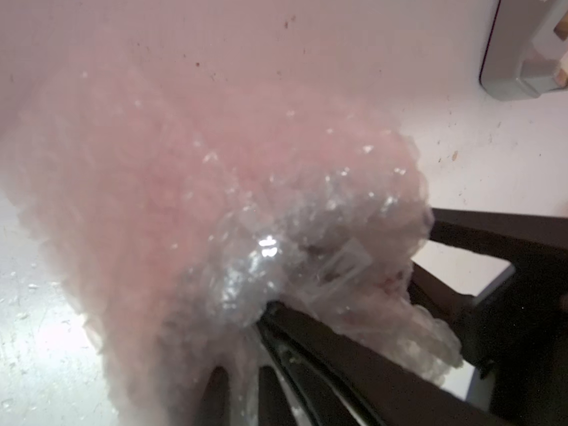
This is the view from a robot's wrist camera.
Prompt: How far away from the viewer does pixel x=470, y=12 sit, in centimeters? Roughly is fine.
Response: around 25 centimeters

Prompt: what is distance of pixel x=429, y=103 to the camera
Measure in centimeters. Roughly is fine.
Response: around 25 centimeters

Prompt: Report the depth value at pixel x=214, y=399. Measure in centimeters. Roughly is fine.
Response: around 8 centimeters

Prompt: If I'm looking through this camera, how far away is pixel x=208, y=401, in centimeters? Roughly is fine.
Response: around 8 centimeters

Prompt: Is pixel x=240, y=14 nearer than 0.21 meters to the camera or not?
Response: yes

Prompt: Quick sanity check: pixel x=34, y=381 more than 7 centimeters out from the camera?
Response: yes

